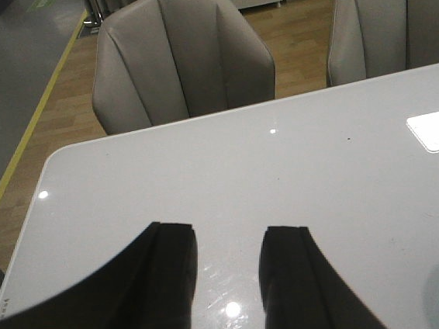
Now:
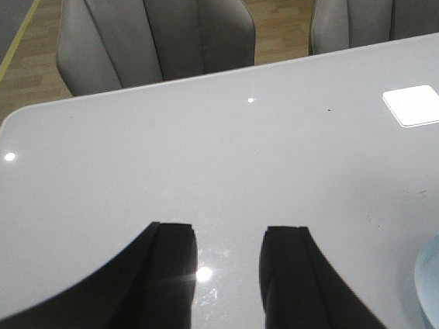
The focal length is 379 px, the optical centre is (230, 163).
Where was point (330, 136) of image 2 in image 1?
[352, 163]
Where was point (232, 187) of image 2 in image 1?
[258, 215]
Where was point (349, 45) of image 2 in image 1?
[366, 75]
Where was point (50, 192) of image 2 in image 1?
[89, 224]
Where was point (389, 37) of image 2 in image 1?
[406, 66]
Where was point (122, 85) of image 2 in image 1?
[151, 123]
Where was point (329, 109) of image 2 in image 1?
[348, 138]
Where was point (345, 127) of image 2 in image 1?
[366, 154]
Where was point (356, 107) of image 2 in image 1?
[375, 135]
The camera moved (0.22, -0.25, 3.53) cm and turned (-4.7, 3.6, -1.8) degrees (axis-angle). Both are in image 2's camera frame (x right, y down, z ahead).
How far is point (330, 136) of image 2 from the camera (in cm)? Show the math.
Match in image 1: (352, 163)
Lens distortion: small
Without the rotation = (352, 163) rotated by (4.7, -3.6, 1.8) degrees = (327, 136)
Parallax in x = 327 - 330 = -3 px, too small to triangulate
Estimated depth ≈ 64.8 cm
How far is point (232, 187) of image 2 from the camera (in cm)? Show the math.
Match in image 1: (258, 215)
Lens distortion: small
Without the rotation = (258, 215) rotated by (4.7, -3.6, 1.8) degrees = (233, 184)
Parallax in y = 184 - 187 = -3 px, too small to triangulate
Estimated depth ≈ 59.2 cm
